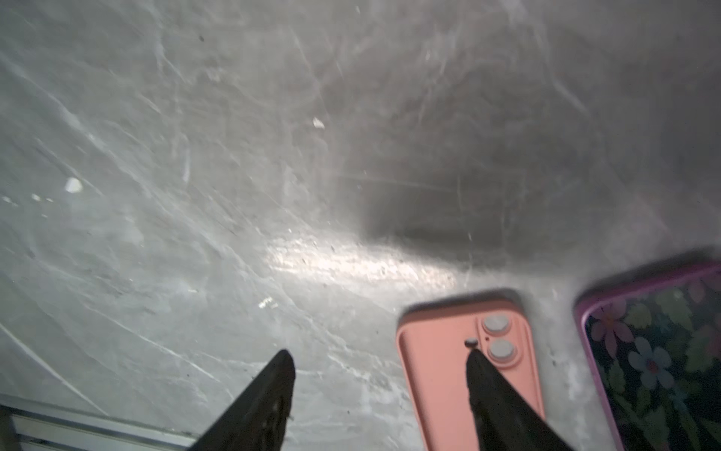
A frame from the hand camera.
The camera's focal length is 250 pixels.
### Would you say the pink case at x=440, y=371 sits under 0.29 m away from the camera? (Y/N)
Y

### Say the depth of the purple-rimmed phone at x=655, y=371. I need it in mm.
133 mm

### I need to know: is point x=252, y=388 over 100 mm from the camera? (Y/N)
N

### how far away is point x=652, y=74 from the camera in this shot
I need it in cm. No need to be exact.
11 cm

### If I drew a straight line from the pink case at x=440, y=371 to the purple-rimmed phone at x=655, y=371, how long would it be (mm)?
111 mm

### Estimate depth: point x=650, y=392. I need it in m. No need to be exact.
0.14 m

